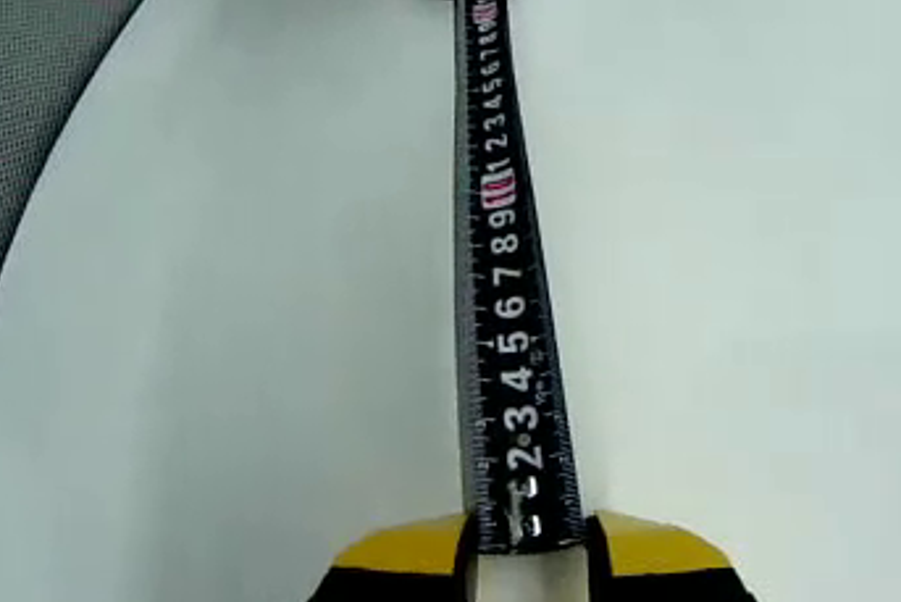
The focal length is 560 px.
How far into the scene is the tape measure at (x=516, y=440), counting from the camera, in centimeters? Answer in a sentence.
The distance between the lens and the tape measure at (x=516, y=440) is 12.5 cm.
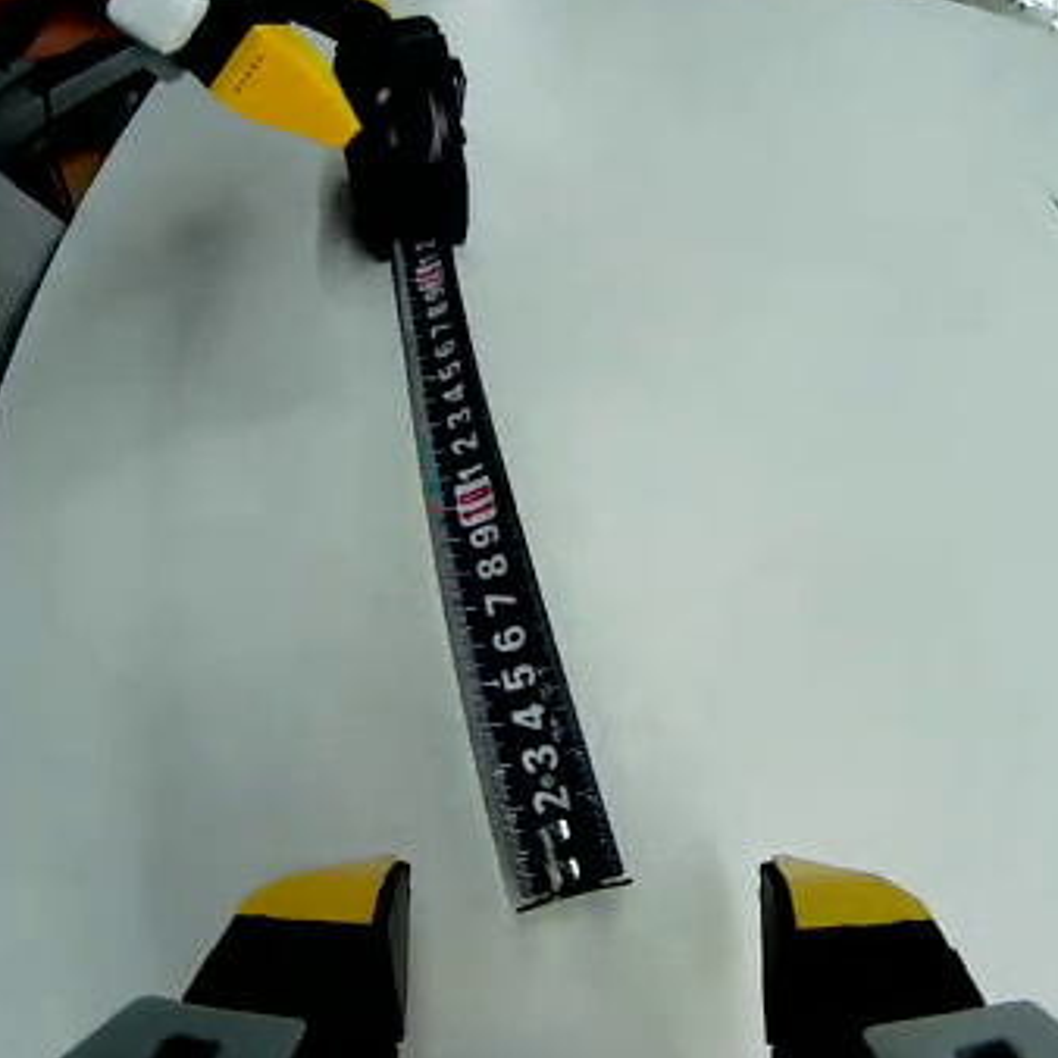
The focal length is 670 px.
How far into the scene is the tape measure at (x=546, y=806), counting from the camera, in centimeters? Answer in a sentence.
The distance between the lens and the tape measure at (x=546, y=806) is 13.7 cm.
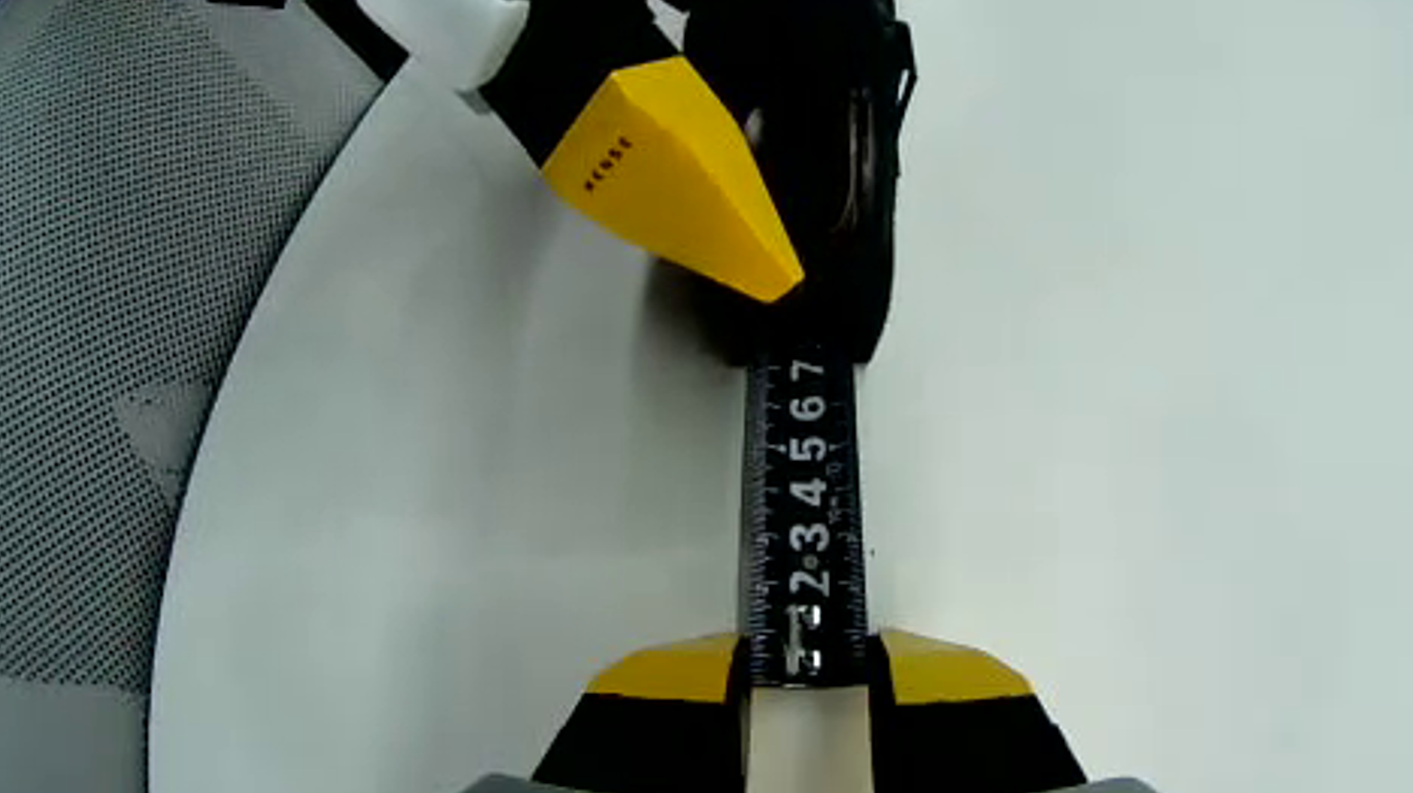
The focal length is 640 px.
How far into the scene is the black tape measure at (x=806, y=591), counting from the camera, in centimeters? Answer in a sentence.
The distance between the lens and the black tape measure at (x=806, y=591) is 11.8 cm.
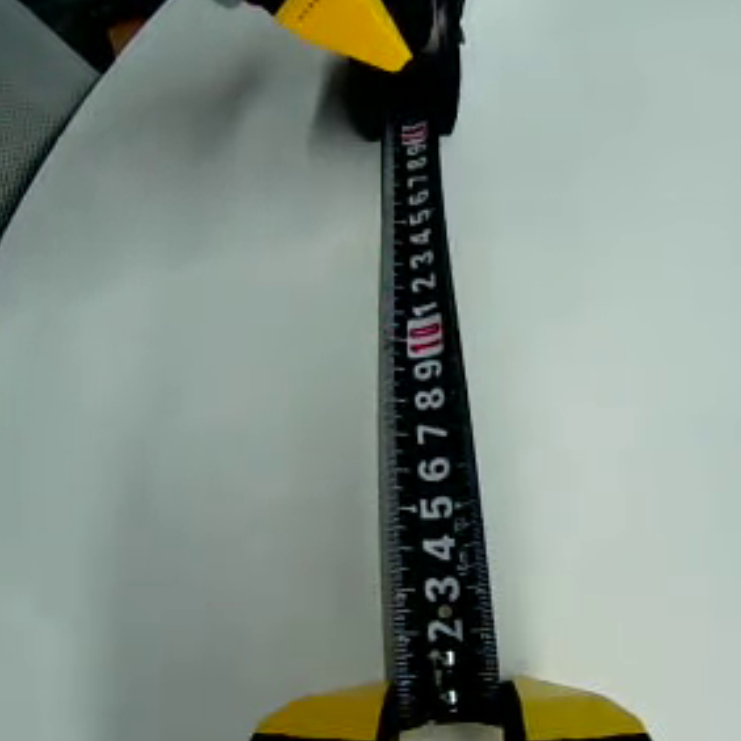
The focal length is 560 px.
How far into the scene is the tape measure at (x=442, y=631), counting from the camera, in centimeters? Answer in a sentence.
The distance between the lens and the tape measure at (x=442, y=631) is 11.7 cm.
